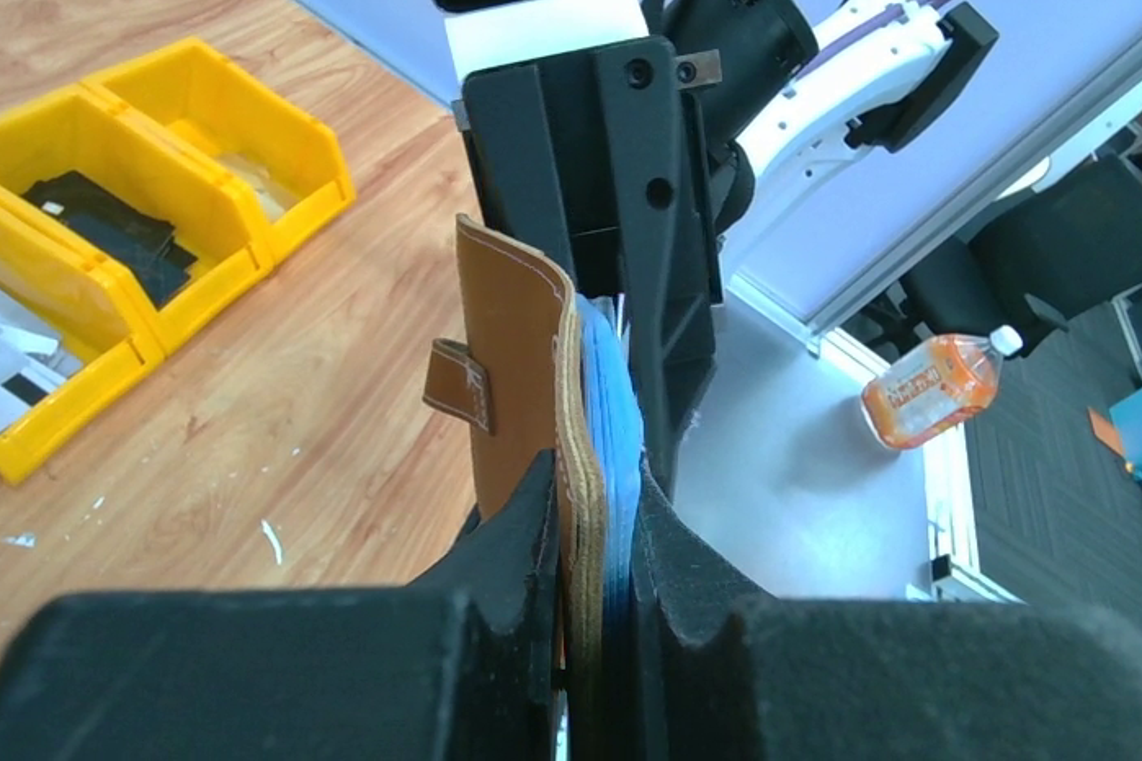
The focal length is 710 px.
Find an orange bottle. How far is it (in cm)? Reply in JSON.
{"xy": [940, 384], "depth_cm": 84.3}
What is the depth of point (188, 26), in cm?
70.7
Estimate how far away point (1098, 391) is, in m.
3.904
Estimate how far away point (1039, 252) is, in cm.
235.7
